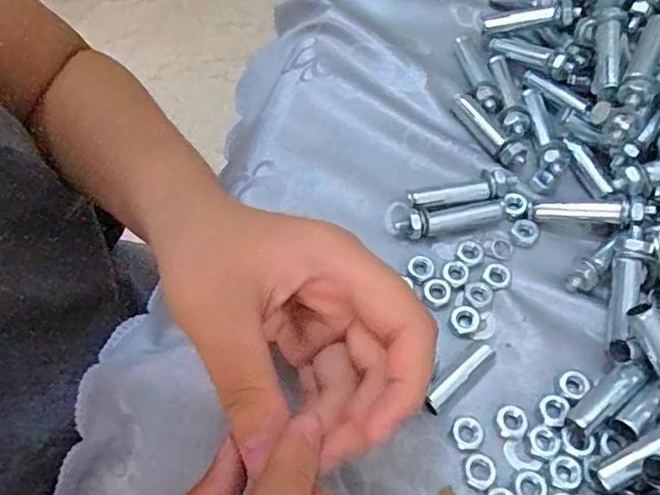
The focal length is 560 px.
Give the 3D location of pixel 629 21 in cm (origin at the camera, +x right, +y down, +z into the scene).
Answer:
(15.3, -11.6, 28.5)

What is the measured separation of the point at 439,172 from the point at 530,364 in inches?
4.22

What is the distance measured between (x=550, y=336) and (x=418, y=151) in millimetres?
116

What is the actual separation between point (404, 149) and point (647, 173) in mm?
116

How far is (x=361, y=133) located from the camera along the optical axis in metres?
0.306

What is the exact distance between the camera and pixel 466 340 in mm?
253

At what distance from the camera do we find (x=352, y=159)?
30.2cm

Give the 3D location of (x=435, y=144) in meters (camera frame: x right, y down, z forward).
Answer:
(0.057, -0.056, 0.302)

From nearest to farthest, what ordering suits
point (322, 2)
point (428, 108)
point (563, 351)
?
point (563, 351) → point (428, 108) → point (322, 2)

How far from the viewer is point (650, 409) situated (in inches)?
9.11

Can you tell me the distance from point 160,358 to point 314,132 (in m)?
0.147

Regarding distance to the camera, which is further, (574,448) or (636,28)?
(636,28)

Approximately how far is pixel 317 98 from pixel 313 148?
0.034 m

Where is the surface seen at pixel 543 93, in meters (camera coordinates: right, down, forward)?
(0.120, -0.086, 0.312)

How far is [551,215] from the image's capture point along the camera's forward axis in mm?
274

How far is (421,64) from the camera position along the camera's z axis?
331 mm

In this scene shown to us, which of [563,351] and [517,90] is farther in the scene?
[517,90]

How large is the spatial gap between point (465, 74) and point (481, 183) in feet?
0.264

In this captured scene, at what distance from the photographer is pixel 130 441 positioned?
9.39 inches

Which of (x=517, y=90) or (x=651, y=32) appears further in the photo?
(x=517, y=90)

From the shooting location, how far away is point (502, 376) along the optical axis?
0.247 meters

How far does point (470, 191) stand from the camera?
28.3 cm

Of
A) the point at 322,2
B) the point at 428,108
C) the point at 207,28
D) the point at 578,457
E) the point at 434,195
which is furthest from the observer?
the point at 207,28
